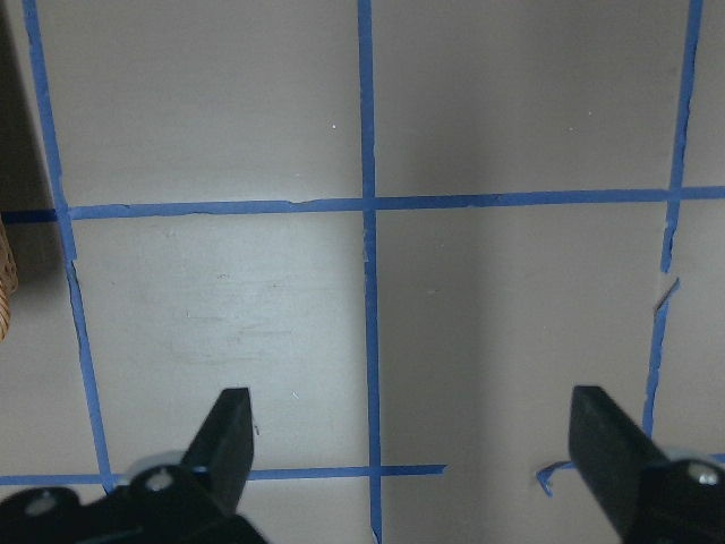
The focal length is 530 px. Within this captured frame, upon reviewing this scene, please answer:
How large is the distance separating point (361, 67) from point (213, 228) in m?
0.169

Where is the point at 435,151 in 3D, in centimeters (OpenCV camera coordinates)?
(4.9, -9.2, 40.9)

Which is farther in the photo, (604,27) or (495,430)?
(495,430)

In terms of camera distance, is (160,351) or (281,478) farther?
(281,478)

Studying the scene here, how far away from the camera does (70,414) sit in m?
0.460

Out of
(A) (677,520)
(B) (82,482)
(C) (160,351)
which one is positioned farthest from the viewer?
(B) (82,482)

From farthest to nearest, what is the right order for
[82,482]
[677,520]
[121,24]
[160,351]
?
[82,482]
[160,351]
[121,24]
[677,520]

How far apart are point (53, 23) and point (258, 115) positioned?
0.159 m

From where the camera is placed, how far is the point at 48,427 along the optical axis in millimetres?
462

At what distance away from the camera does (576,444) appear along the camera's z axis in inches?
5.53

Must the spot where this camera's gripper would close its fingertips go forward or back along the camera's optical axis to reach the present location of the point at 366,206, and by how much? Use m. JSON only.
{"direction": "forward", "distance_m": 0.260}

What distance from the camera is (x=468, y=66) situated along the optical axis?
0.394 metres

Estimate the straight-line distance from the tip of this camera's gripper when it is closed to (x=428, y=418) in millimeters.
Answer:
321

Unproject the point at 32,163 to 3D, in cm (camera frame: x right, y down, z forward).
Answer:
(-26.2, -8.2, 40.7)

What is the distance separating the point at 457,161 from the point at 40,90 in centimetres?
31.8

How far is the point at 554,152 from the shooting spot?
0.410 meters

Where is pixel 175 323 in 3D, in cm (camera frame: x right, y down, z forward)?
(-16.4, 4.4, 44.1)

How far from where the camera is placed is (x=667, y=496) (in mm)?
93

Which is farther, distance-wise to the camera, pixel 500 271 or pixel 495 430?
pixel 495 430

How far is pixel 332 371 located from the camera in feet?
1.484

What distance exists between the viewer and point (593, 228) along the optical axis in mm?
424

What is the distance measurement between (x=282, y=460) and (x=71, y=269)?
24.1cm

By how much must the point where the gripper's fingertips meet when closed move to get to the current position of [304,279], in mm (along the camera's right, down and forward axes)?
(-67, -31, 273)

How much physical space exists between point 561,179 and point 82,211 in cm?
37.7

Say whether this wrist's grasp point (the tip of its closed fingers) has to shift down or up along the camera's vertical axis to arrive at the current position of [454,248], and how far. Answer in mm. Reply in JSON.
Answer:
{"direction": "up", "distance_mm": 56}

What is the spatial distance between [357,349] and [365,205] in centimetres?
12.2

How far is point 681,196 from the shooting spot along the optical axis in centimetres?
41.9
